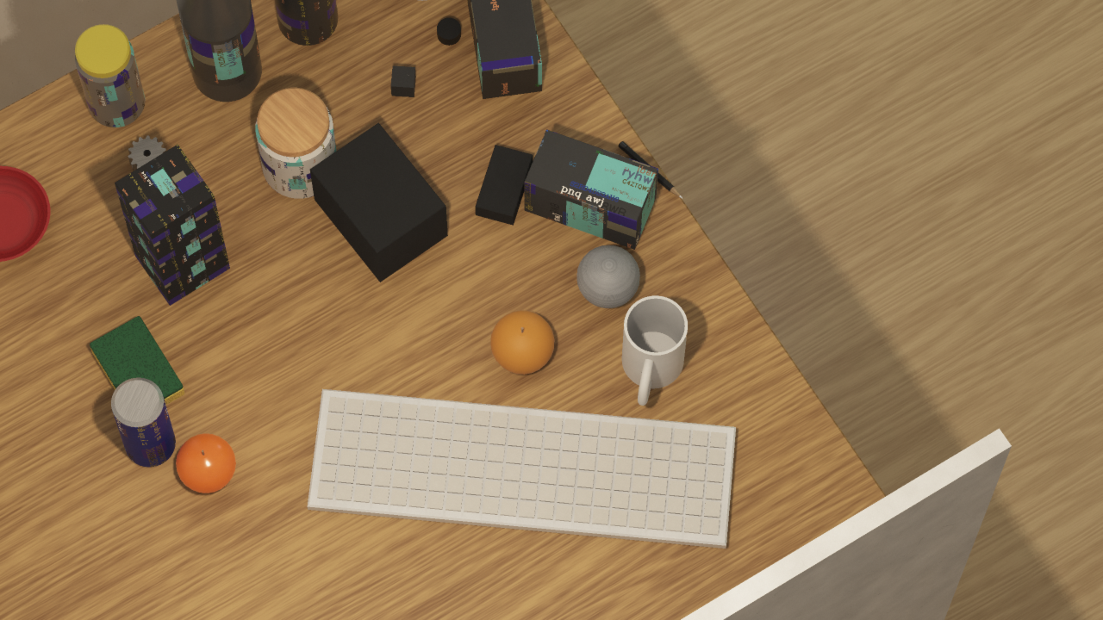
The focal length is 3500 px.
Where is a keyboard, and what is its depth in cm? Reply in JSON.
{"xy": [522, 468], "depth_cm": 362.5}
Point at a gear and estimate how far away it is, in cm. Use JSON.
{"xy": [145, 151], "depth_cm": 375.2}
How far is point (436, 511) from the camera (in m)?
3.608
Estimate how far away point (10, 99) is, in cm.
441.3
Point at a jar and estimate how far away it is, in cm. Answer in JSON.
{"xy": [293, 139], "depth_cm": 364.2}
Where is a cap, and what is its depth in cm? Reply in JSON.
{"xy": [449, 31], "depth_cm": 380.6}
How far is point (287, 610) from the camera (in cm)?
358.3
